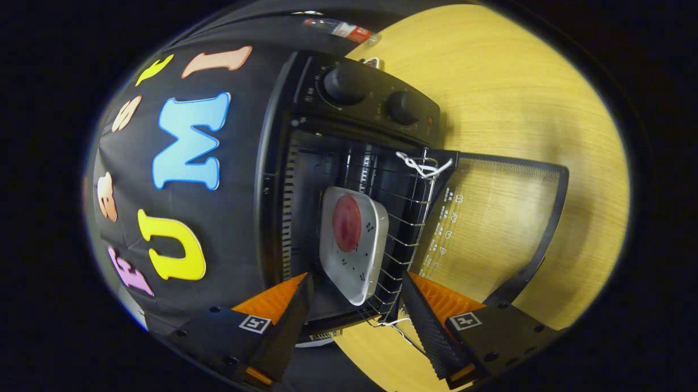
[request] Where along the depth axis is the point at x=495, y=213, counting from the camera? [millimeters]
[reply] 144 millimeters.
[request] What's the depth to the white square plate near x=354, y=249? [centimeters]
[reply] 20.0 centimeters.
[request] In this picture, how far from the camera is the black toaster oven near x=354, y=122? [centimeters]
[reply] 13.7 centimeters.
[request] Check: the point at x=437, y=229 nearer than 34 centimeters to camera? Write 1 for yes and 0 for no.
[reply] 1
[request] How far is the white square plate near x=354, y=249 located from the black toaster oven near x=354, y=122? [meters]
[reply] 0.148 meters.
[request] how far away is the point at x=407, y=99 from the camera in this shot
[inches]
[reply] 5.5 inches.
